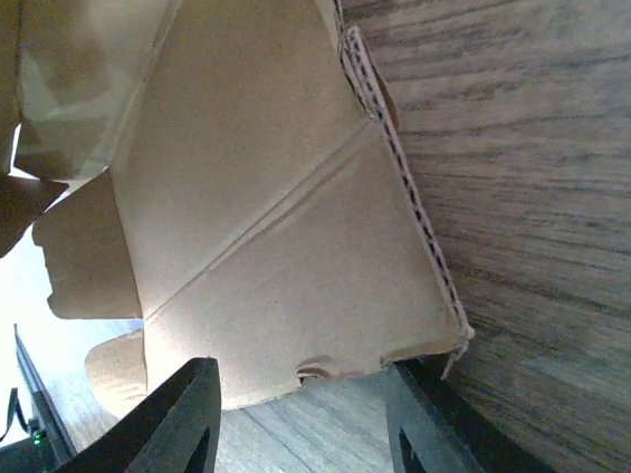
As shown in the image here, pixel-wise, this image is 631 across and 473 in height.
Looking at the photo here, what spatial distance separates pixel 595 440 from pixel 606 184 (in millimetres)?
41

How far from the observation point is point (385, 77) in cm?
9.5

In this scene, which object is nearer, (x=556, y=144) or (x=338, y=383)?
(x=556, y=144)

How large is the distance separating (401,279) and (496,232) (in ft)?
0.075

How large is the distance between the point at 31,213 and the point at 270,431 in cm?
17.9

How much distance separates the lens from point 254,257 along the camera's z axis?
0.137 m

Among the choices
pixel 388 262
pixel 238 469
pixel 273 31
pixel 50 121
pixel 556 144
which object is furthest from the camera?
pixel 50 121

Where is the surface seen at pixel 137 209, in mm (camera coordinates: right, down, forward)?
(-87, -13, 209)

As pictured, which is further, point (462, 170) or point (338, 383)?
point (338, 383)

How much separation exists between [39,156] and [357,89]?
0.203m

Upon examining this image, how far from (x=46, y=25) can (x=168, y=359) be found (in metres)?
0.149

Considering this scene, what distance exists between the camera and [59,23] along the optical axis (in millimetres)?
167

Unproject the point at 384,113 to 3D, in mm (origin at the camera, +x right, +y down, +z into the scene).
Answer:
(15, -26, 93)

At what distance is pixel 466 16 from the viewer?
0.080 m

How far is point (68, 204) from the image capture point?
232mm

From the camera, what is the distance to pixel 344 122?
103 mm

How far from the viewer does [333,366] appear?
4.47 inches

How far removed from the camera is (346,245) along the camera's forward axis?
0.349 ft

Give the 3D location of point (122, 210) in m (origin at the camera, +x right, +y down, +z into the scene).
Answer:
(-0.103, -0.014, 0.226)

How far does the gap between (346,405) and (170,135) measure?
0.406 ft

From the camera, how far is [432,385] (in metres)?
0.078

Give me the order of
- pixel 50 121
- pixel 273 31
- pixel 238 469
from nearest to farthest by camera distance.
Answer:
pixel 273 31
pixel 238 469
pixel 50 121
